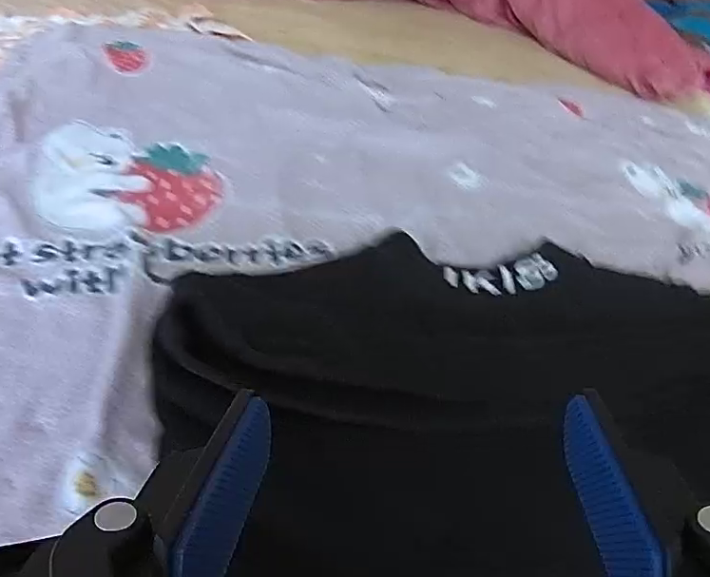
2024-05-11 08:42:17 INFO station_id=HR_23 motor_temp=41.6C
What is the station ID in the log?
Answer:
The station ID is HR_23.
depth from camera for pixel (481, 5)
Answer in a sentence.
Answer:
It's about 118 cm away.
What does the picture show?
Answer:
A gripper with two blue-padded fingers is over a black garment lying on a pale fabric printed with strawberries and white cartoon animals, with something pink behind.
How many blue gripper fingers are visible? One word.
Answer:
Two
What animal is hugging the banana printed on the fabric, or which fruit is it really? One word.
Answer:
Strawberry
